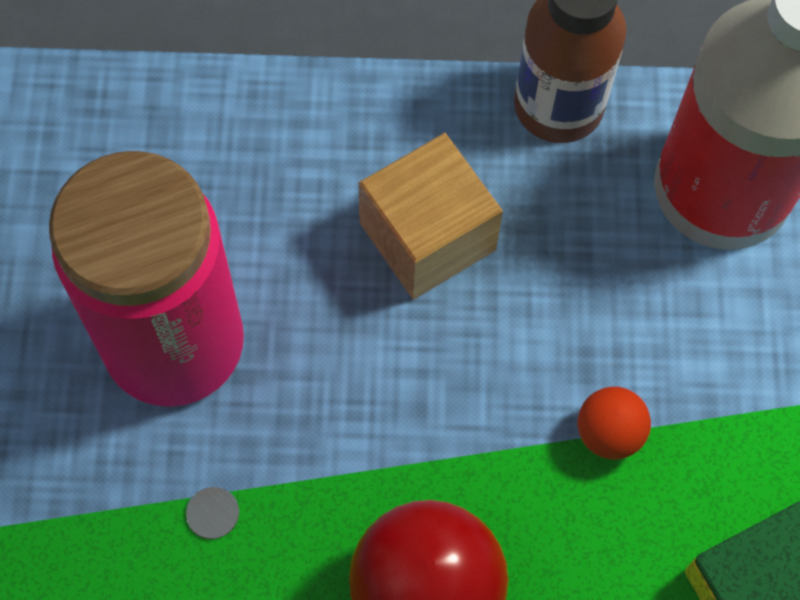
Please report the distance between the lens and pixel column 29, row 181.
About 73.4 cm

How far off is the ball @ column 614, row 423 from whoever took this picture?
About 65.9 cm

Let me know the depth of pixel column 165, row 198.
About 57.8 cm

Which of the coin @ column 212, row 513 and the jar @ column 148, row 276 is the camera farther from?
The coin

